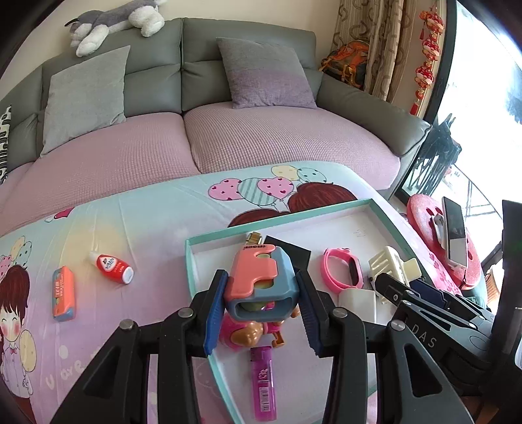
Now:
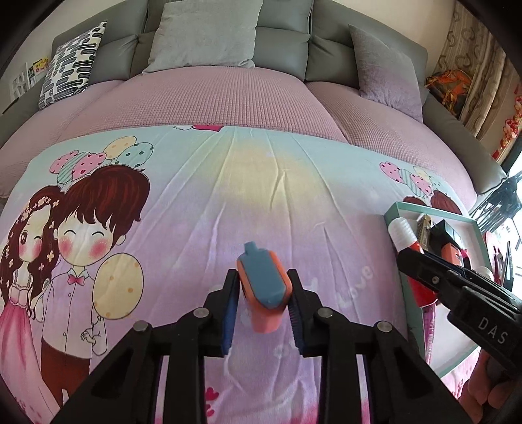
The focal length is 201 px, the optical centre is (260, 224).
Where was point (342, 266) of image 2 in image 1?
hidden
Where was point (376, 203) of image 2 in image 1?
[180, 243]
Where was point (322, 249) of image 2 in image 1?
[115, 310]
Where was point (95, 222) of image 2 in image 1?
[11, 311]
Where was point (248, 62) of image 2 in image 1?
[119, 117]
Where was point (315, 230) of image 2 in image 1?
[112, 293]
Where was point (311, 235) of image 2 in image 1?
[108, 299]
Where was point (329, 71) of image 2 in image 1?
[202, 94]
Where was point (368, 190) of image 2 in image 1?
[177, 230]
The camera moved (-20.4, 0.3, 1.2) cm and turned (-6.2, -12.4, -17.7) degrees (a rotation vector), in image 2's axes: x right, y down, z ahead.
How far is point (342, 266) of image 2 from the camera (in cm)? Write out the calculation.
Same point in image 1: hidden, so can't triangulate
Estimated depth: about 18.8 cm
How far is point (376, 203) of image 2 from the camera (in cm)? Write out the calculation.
Same point in image 1: (180, 243)
Lens distortion: too large to triangulate
Estimated depth: about 24.4 cm
